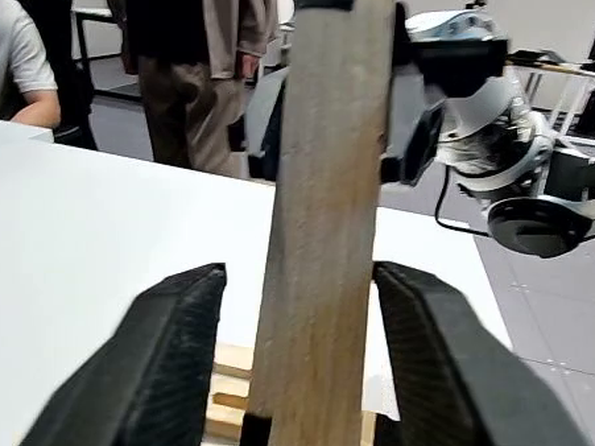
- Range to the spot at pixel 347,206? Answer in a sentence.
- The picture puts the spot at pixel 347,206 at a depth of 0.111 m.
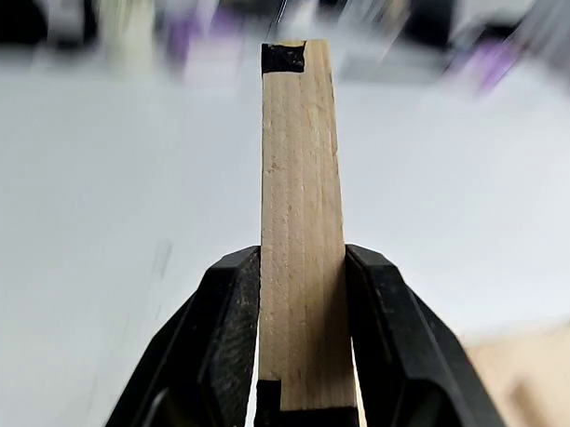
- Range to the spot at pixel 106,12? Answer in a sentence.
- The picture puts the spot at pixel 106,12 at a depth of 0.400 m.
